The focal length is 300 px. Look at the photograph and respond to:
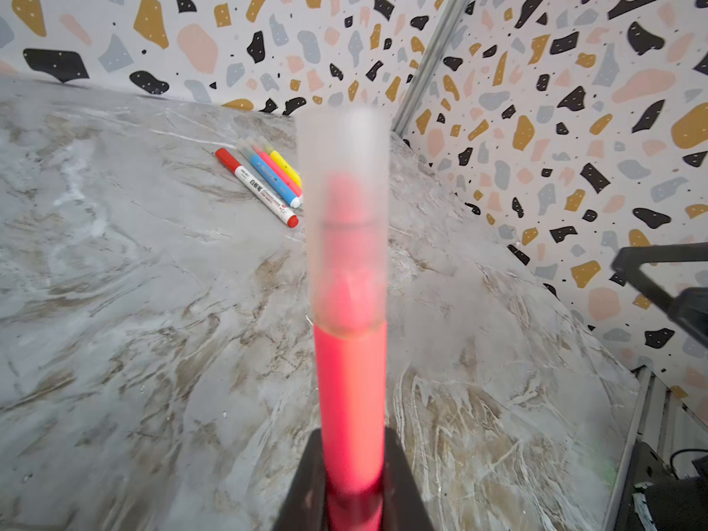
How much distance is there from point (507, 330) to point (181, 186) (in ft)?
1.533

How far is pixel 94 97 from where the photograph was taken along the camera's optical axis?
0.394 meters

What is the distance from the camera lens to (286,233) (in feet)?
1.232

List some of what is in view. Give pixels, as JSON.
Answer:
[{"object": "clear frosted cap", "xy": [343, 207]}]

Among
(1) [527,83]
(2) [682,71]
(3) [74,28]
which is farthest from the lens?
(1) [527,83]

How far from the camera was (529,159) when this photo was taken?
62.8 centimetres

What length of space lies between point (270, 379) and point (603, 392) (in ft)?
1.593

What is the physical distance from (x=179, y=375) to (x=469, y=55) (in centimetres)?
79.2

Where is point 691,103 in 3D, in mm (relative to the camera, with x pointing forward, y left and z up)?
(464, -520, 233)

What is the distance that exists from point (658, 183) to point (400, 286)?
0.483 m

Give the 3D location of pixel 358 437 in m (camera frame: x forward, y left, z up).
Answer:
(0.064, -0.001, -0.035)

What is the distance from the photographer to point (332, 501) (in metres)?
0.063

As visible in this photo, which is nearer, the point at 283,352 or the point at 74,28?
the point at 283,352

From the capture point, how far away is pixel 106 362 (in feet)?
0.705

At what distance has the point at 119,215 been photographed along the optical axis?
0.297m

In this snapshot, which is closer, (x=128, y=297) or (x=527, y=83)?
(x=128, y=297)

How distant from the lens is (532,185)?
0.631m

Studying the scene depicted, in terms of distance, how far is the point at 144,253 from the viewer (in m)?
0.281
